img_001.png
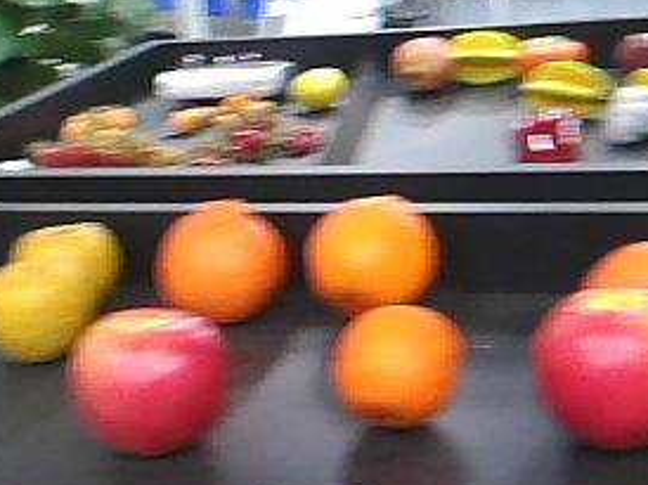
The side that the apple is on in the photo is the left.
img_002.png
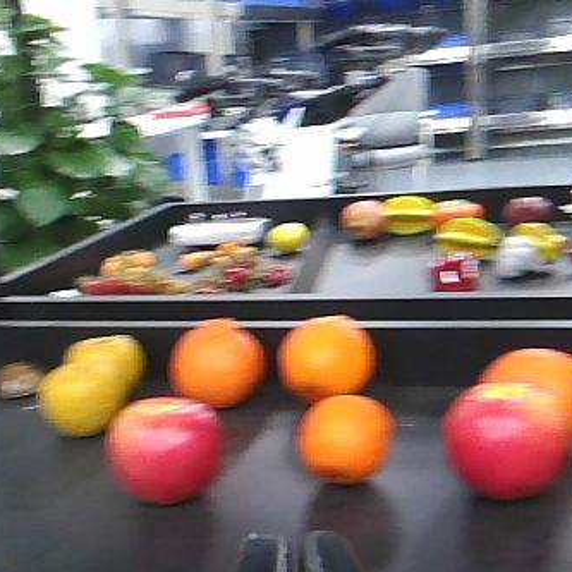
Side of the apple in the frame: left.
